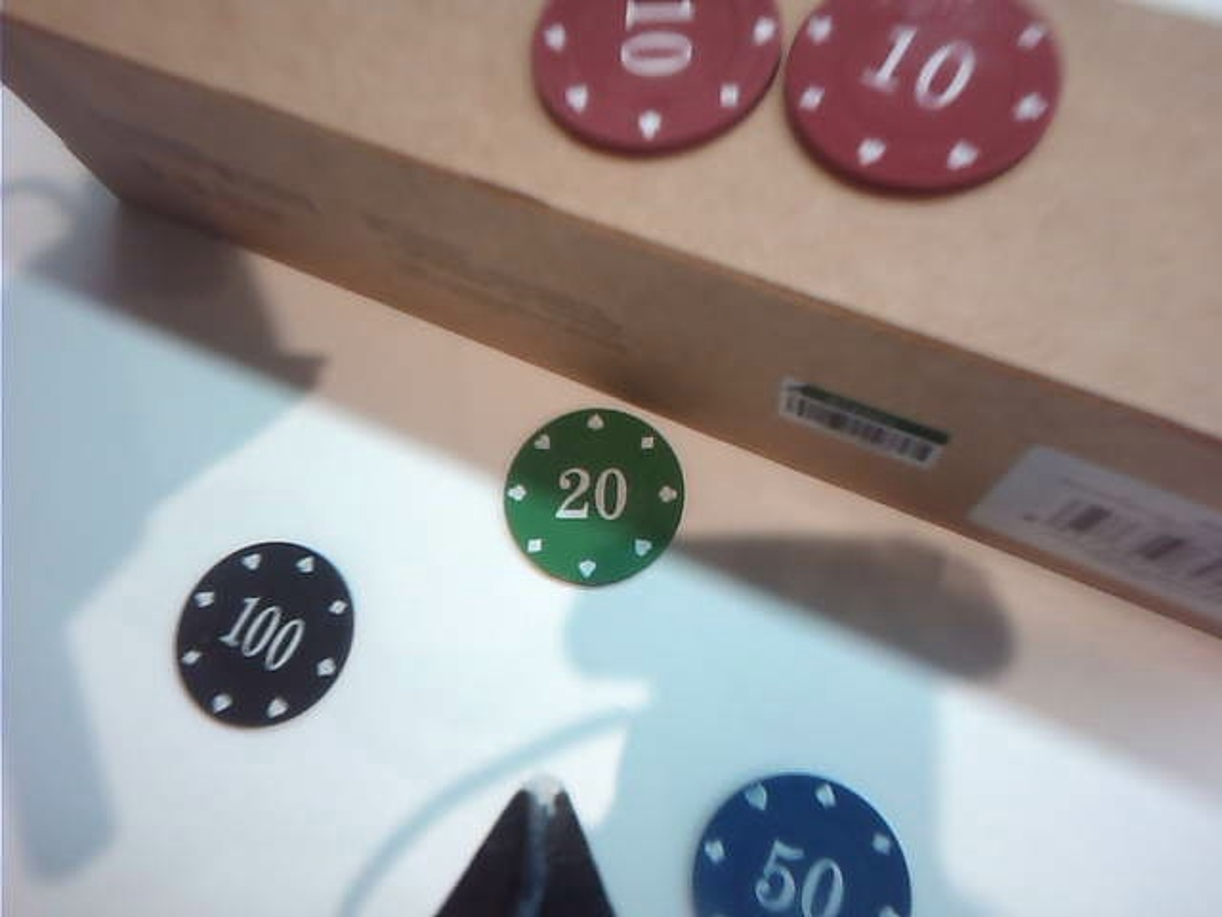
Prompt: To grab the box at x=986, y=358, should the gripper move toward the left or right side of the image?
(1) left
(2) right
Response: 2

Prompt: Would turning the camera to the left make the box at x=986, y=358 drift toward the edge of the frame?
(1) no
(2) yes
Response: 2

